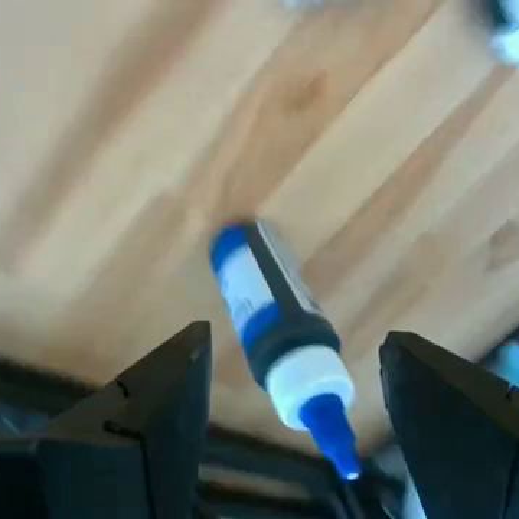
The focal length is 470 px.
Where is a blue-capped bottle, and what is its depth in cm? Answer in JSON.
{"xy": [277, 339], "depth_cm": 17.4}
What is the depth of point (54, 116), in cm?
18.4
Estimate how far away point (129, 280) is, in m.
0.238
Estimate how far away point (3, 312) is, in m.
0.223
